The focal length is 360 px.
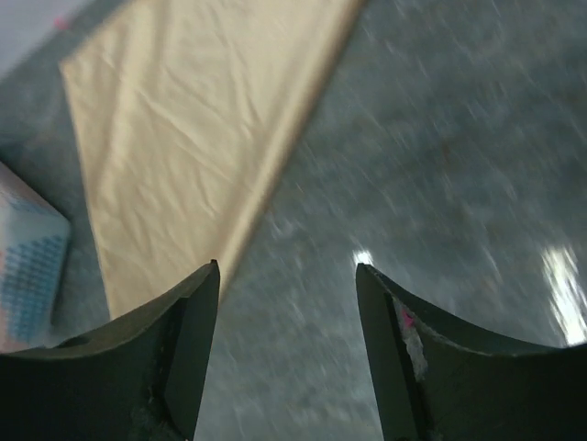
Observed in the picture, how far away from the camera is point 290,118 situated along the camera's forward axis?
0.283 metres

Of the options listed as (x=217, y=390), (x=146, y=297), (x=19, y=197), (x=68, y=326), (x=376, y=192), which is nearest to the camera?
(x=376, y=192)

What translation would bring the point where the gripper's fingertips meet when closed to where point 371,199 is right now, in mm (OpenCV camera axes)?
(59, -36, 107)

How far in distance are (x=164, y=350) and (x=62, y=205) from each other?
46.4 cm

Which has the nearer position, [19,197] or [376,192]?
[376,192]

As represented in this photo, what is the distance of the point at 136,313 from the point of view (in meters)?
0.093

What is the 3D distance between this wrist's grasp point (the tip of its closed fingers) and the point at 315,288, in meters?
0.139

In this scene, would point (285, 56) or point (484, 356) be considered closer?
point (484, 356)

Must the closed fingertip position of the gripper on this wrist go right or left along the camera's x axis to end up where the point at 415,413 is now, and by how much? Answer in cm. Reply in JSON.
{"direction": "right", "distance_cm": 3.0}

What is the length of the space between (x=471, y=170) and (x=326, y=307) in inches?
5.60

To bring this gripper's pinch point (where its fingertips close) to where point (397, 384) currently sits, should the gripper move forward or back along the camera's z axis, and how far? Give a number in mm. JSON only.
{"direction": "back", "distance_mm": 57}

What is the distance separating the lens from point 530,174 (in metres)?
0.207

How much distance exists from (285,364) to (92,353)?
0.856 ft

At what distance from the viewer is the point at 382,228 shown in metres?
0.253

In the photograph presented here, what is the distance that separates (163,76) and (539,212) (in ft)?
1.104

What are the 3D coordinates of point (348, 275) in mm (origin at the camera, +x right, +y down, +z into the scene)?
(43, 40, 268)

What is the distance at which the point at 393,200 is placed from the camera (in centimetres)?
24.8

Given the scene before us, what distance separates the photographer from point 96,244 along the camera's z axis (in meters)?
0.426

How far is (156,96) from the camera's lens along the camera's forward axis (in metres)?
0.358

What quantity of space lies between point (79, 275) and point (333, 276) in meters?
0.350

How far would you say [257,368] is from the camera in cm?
31.7

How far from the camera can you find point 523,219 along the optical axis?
21.0 cm

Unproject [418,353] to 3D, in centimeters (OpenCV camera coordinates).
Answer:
(2.8, 2.9, 7.7)

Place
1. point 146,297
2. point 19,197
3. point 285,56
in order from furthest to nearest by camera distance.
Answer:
point 19,197 → point 146,297 → point 285,56

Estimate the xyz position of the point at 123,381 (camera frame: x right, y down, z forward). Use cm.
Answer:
(-3.0, 2.9, 6.3)

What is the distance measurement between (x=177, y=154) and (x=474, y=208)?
26.5 centimetres

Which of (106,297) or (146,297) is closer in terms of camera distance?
(146,297)
